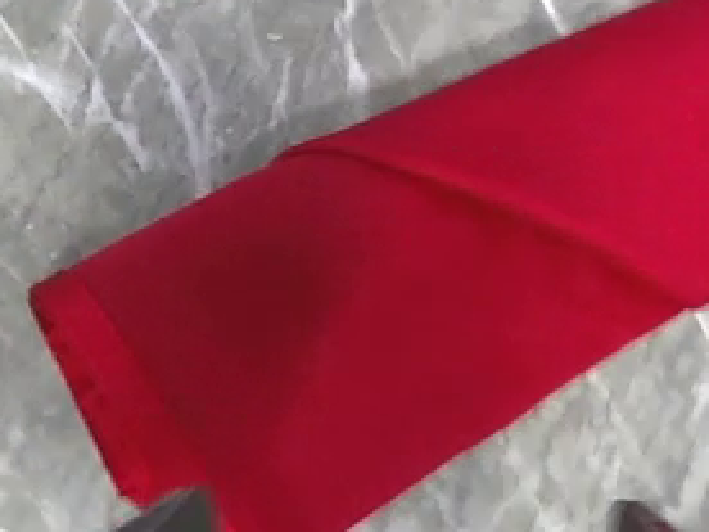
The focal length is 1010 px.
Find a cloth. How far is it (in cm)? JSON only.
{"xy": [335, 322], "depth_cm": 22.7}
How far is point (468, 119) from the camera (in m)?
0.24
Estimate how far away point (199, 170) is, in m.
0.24
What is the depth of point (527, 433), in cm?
28.0
